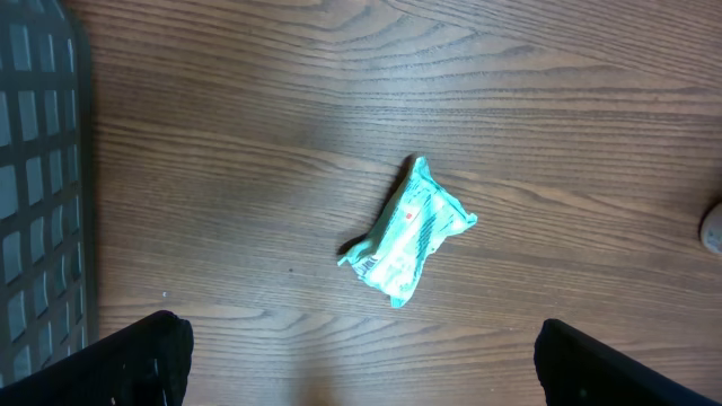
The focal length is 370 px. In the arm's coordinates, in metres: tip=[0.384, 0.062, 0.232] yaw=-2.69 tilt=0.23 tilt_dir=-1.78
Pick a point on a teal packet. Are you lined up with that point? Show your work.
Teal packet: at (424, 215)
Spot straight below the gripper: (322, 169)
Offset right in the picture ≈ 0.084 m
Offset up in the picture ≈ -0.035 m
Picture right, in the arm's axes = (cos(yaw), sin(yaw)) = (cos(-2.69), sin(-2.69)) = (-0.900, -0.436)
Picture up, in the arm's axes = (-sin(yaw), cos(yaw)) = (0.436, -0.900)
Move = offset right * picture right + offset up * picture up = 0.084 * (-0.900, -0.436) + (-0.035) * (0.436, -0.900) = (-0.091, -0.005) m
Target = tip + move = (0.384, 0.062) + (-0.091, -0.005) = (0.293, 0.057) m
Length of the move = sqrt((-0.091)^2 + (-0.005)^2) = 0.091 m
Lined up (within 0.02 m)? 0.091 >= 0.02, so no
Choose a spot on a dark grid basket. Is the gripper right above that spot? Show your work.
Dark grid basket: at (49, 316)
Spot straight below the gripper: (322, 169)
Offset right in the picture ≈ -0.182 m
Offset up in the picture ≈ -0.076 m
Picture right, in the arm's axes = (cos(yaw), sin(yaw)) = (cos(-2.69), sin(-2.69)) = (-0.900, -0.436)
Picture up, in the arm's axes = (-sin(yaw), cos(yaw)) = (0.436, -0.900)
Move = offset right * picture right + offset up * picture up = -0.182 * (-0.900, -0.436) + (-0.076) * (0.436, -0.900) = (0.131, 0.148) m
Target = tip + move = (0.384, 0.062) + (0.131, 0.148) = (0.515, 0.210) m
Length of the move = sqrt(0.131^2 + 0.148^2) = 0.198 m
Lined up (within 0.02 m)? 0.198 >= 0.02, so no
